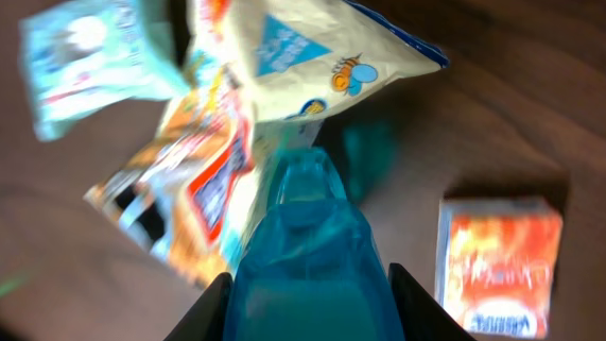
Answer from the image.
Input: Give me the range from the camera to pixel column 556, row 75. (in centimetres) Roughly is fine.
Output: 17 cm.
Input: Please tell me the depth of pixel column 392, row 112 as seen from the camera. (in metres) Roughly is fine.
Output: 0.19 m.
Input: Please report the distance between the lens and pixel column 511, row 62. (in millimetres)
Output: 171 mm.
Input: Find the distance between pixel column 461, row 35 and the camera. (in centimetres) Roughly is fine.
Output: 17 cm.
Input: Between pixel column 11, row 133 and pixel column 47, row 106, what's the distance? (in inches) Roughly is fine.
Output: 4 in.
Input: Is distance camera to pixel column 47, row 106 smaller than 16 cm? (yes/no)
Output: No.
